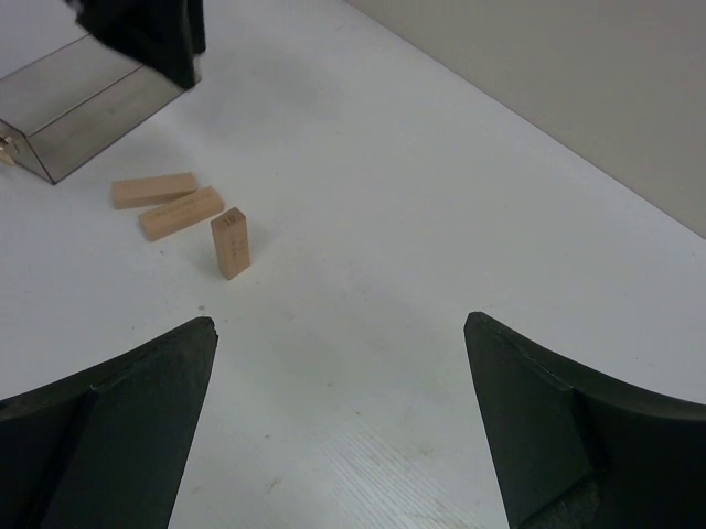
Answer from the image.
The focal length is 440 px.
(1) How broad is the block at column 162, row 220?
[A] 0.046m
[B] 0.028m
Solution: [B]
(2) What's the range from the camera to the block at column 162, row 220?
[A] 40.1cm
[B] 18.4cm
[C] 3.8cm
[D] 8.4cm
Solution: [A]
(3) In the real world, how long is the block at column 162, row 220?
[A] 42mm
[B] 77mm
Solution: [B]
